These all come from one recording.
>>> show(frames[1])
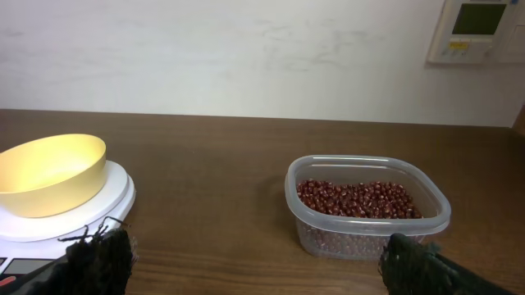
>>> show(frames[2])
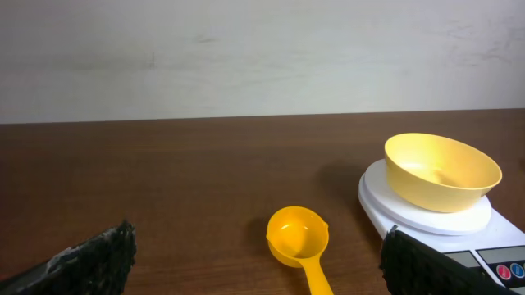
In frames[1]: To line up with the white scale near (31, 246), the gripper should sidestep left.
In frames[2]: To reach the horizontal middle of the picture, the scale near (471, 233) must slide left.
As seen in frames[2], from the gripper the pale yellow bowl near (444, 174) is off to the right.
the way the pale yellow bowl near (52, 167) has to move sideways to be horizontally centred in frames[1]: right.
